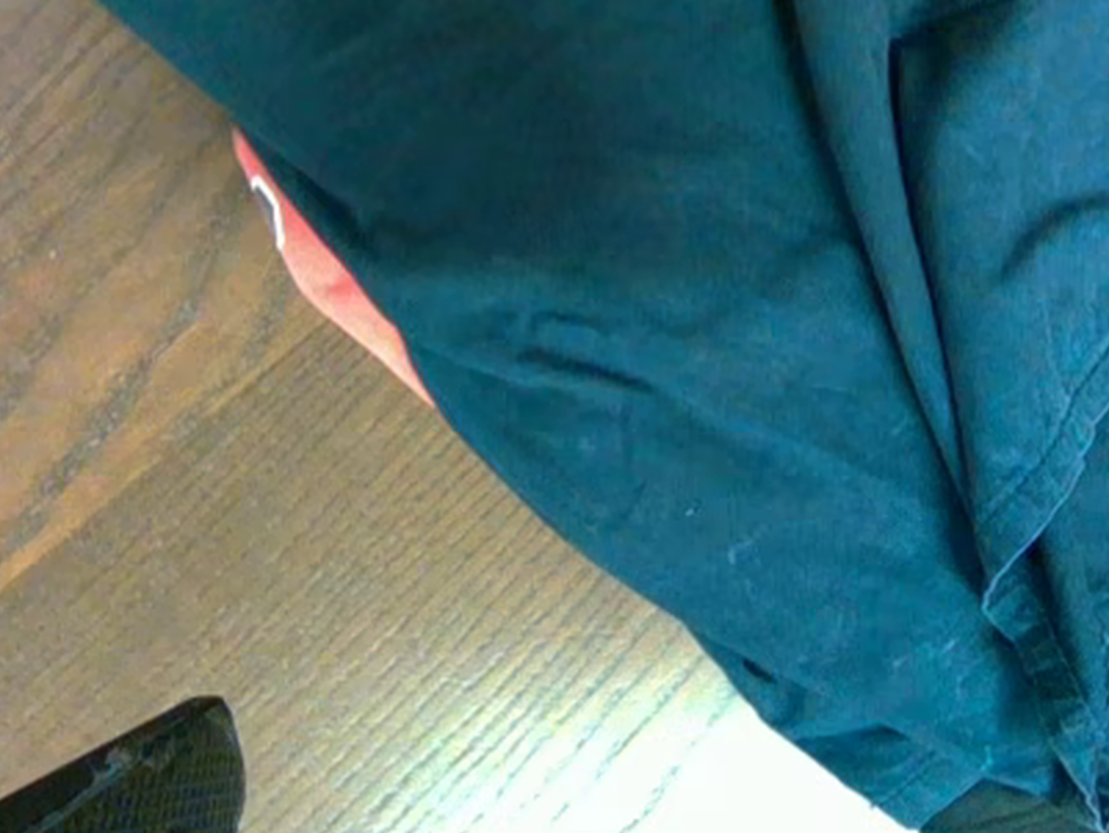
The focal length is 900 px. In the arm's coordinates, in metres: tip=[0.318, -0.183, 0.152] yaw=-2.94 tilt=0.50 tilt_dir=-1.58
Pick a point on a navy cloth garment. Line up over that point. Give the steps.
Navy cloth garment: pixel (869, 244)
Spot straight below the gripper: (614, 596)
Gap right in the image ≈ 0.059 m
Gap up in the image ≈ 0.089 m
Image right, in the arm's axes = (cos(yaw), sin(yaw)) = (cos(-2.94), sin(-2.94)) = (-0.980, -0.200)
Image up, in the arm's axes = (-sin(yaw), cos(yaw)) = (0.200, -0.980)
Move = gap right × image right + gap up × image up = 0.059 × (-0.980, -0.200) + 0.089 × (0.200, -0.980) = (-0.040, -0.099) m
New position = tip + move = (0.318, -0.183) + (-0.040, -0.099) = (0.278, -0.282) m
Distance to move = √((-0.040)² + (-0.099)²) = 0.107 m
Lined up to begin with (within 0.02 m)? 0.107 ≥ 0.02, so no
